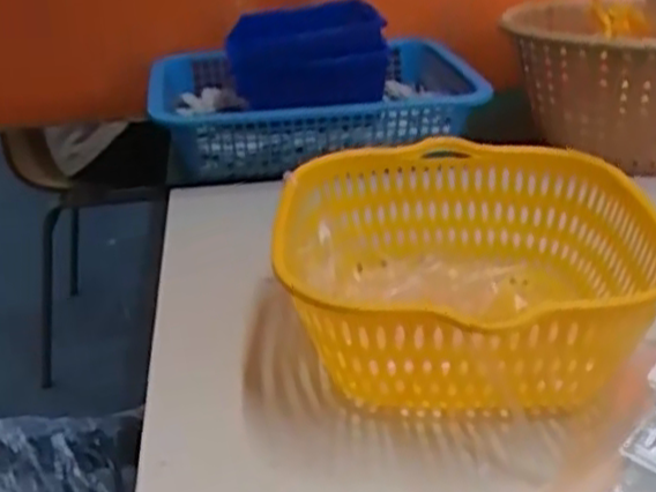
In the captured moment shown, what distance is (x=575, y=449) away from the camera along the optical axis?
391 millimetres

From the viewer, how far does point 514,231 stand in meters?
0.536

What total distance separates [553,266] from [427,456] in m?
0.184

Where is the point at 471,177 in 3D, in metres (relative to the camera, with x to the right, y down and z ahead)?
(0.092, -0.044, 0.533)

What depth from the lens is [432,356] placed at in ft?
1.240

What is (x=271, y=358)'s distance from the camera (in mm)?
465

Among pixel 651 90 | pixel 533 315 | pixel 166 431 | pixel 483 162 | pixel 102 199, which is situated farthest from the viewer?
pixel 102 199

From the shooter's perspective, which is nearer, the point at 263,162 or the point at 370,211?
the point at 370,211

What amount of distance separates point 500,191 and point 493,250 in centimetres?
3.9

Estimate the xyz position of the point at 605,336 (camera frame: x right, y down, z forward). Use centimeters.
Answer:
(12.5, 4.1, 37.5)

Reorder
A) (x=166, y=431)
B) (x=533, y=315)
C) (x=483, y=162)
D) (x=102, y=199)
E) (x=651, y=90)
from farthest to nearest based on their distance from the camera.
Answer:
(x=102, y=199) → (x=651, y=90) → (x=483, y=162) → (x=166, y=431) → (x=533, y=315)

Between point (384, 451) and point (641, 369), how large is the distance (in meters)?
0.151

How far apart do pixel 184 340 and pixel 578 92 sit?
402mm

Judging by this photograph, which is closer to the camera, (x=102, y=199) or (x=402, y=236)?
(x=402, y=236)

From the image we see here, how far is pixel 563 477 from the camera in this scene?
37.0cm

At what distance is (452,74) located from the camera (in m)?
0.853

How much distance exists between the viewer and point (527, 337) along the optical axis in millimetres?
366

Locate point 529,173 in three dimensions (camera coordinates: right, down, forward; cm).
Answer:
(12.8, -4.6, 52.7)

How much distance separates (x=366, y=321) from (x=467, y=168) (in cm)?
20.2

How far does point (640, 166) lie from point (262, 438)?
0.429 metres

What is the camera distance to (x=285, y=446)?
1.327 feet

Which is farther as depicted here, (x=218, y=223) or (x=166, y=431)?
(x=218, y=223)

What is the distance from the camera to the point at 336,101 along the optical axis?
0.719 meters
